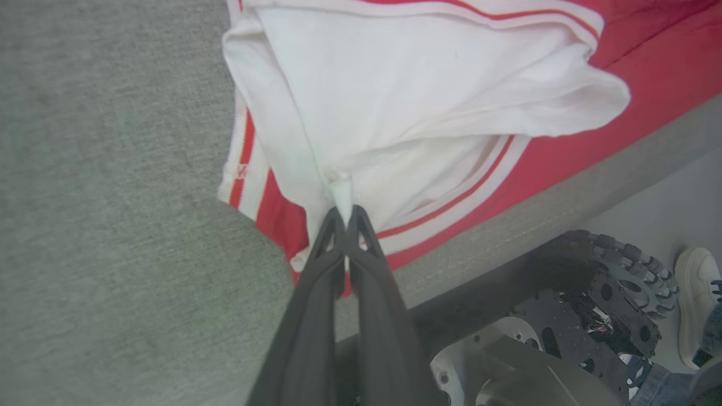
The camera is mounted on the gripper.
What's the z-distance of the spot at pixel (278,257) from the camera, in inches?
5 inches
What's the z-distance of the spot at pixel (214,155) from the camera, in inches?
4 inches
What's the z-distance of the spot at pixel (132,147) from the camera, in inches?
4 inches
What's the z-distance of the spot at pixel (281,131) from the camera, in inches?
4 inches
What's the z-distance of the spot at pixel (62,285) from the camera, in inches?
4 inches
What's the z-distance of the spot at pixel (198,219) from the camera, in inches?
4 inches
